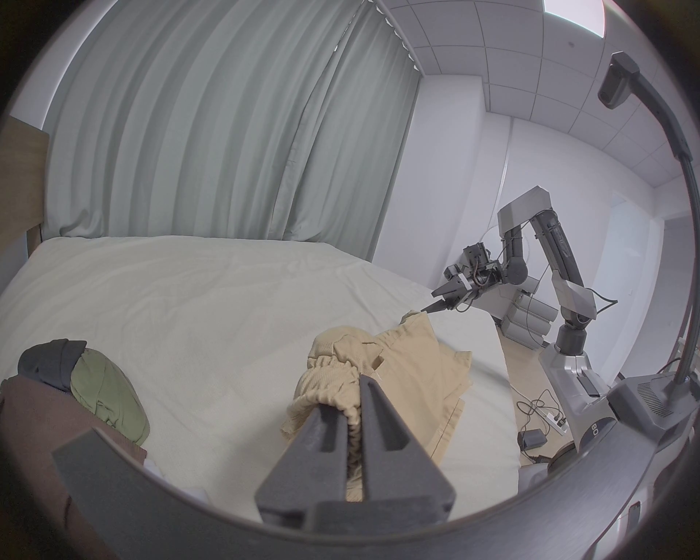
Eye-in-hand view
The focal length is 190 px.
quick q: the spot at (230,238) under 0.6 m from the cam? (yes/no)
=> No
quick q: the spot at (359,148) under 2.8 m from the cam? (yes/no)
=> Yes
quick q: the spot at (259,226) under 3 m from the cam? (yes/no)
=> Yes
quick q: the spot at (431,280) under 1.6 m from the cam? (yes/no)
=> No
